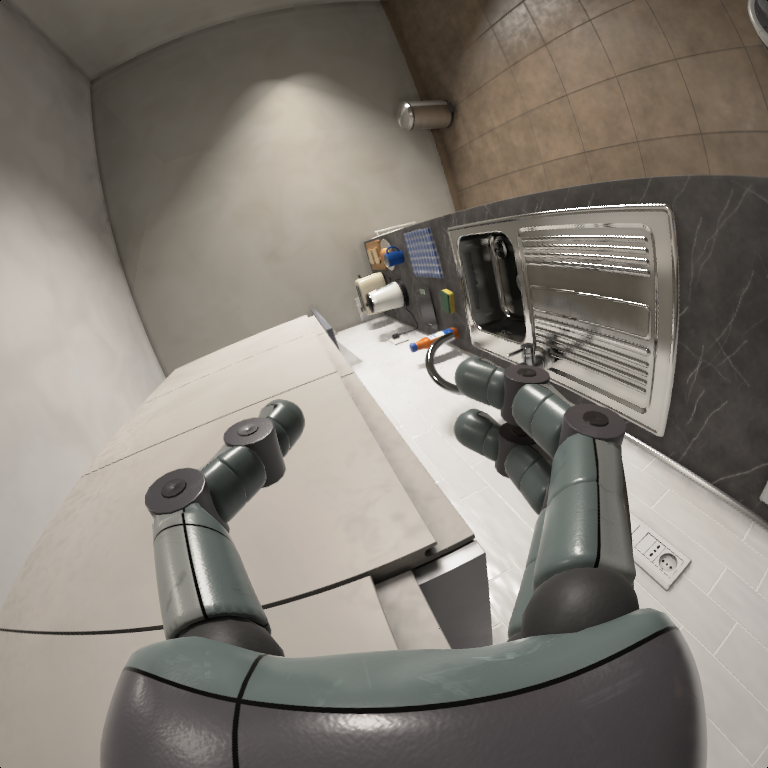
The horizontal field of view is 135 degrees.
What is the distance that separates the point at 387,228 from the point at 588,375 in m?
1.933

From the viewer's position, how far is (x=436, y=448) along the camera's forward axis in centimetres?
88.1

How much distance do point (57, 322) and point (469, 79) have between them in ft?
9.301

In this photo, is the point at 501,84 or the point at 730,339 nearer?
the point at 730,339

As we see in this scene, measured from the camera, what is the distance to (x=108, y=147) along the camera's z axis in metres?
1.375

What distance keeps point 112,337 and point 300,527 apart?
80.89 inches

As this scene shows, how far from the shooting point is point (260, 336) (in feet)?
4.269

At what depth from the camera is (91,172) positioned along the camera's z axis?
1.317 m

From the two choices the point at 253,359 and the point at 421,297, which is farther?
the point at 421,297

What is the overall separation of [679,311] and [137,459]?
1.093 metres

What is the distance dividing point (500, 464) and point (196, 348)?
2525 millimetres

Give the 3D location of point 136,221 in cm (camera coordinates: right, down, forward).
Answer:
(-181.1, -118.9, 169.7)

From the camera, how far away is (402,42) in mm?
1698

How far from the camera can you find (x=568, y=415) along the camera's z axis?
0.074 m

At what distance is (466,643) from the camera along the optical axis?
0.296 m

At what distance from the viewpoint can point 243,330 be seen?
2.235 meters

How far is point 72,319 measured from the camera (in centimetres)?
112.3

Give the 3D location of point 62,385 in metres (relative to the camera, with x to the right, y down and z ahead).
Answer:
(-1.455, 0.007, 0.967)

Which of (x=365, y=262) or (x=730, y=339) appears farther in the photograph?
(x=365, y=262)

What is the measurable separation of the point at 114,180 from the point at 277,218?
141.2cm

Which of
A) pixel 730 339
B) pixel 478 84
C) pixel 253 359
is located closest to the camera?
pixel 730 339

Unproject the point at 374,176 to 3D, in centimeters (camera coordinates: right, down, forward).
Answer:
(-7.2, -156.7, 212.6)

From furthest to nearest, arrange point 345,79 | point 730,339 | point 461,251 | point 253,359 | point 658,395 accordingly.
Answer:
point 345,79
point 461,251
point 253,359
point 658,395
point 730,339
